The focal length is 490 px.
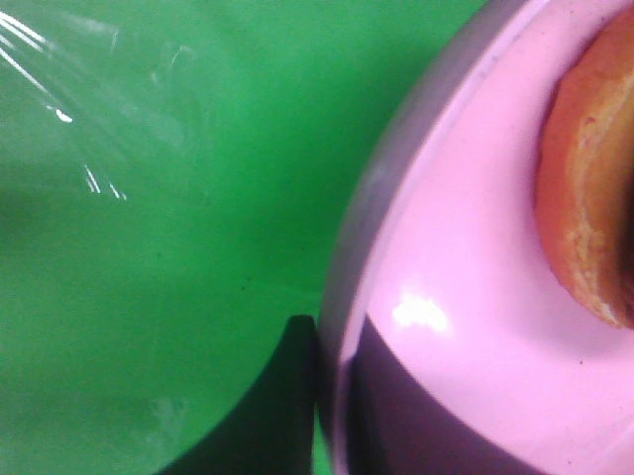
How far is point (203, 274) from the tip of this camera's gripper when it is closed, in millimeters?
109

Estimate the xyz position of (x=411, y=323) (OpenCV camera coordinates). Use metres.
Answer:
(0.023, 0.025, 0.121)

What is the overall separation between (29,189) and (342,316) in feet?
0.433

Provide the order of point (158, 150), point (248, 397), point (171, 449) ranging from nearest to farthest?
point (248, 397) < point (158, 150) < point (171, 449)

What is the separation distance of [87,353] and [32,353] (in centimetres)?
1.9

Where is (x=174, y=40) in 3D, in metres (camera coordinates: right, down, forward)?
(-0.051, -0.064, 0.178)

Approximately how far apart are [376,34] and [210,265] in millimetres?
122

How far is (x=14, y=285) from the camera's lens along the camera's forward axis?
175 mm

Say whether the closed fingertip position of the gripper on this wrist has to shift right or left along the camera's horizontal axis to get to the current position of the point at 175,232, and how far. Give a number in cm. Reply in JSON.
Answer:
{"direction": "left", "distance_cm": 6.2}

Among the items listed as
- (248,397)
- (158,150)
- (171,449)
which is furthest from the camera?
(171,449)

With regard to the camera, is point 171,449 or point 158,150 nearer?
point 158,150

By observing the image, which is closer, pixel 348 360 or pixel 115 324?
pixel 348 360

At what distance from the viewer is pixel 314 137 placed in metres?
0.216

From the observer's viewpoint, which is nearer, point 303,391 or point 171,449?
point 303,391

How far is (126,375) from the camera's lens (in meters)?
0.207

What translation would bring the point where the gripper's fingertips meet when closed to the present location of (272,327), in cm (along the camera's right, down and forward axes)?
(-2.6, 1.2, 11.8)

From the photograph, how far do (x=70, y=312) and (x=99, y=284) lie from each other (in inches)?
0.56

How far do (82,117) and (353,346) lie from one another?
13.0 centimetres

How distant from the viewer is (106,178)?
180 millimetres

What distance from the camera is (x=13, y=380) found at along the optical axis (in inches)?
7.24

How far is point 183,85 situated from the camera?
0.603 feet

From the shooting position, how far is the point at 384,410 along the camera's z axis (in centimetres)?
7.6

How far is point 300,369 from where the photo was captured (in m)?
0.089

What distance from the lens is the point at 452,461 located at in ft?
0.203

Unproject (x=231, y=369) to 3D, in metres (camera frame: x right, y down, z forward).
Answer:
(-0.040, 0.070, 0.230)

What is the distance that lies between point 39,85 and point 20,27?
0.018 meters

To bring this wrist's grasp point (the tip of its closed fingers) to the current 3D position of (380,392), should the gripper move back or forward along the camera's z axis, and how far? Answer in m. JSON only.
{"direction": "back", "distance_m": 0.034}
